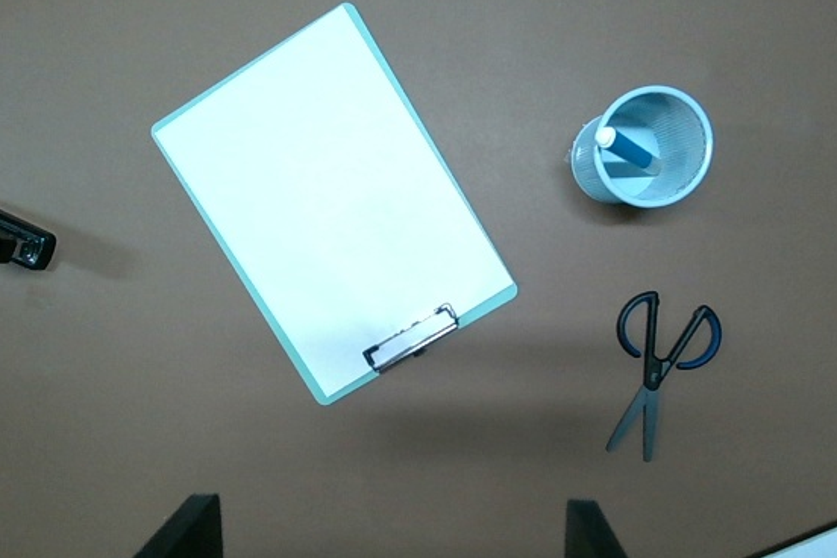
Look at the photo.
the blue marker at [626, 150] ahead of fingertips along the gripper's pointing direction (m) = 0.312
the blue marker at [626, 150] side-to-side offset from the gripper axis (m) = 0.162 to the right
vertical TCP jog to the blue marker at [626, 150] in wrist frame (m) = 0.141 up
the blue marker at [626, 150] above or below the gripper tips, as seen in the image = above
